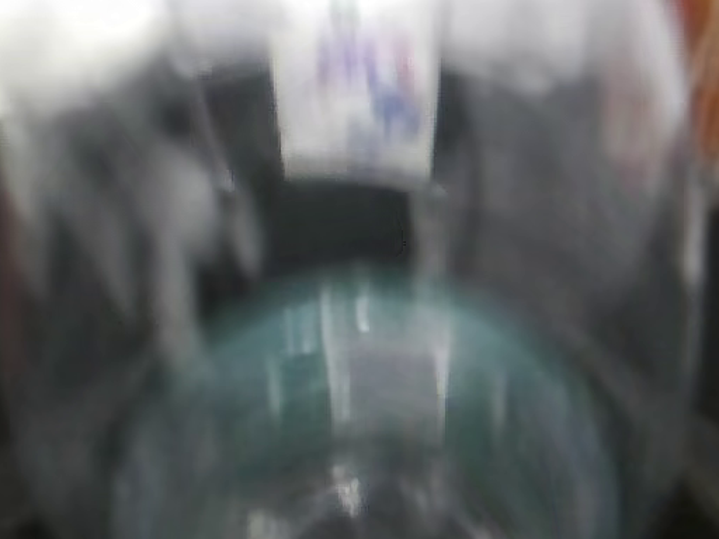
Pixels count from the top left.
i need the depth for the spot at pixel <37, 532>
7.4 cm.
Next, the distance between the spot at pixel <37, 532> and the spot at pixel <4, 521>.
0.4 cm.
Estimate the distance that separates the spot at pixel <52, 534> and the spot at pixel <667, 489>.
6.7 cm.
Give the depth of the spot at pixel <667, 489> relative to the camera.
7.5 cm.
Tell me the distance between the camera and the spot at pixel <4, 521>.
7.2 cm.
What's the range from the camera to the spot at pixel <52, 534>?
7.8 cm.
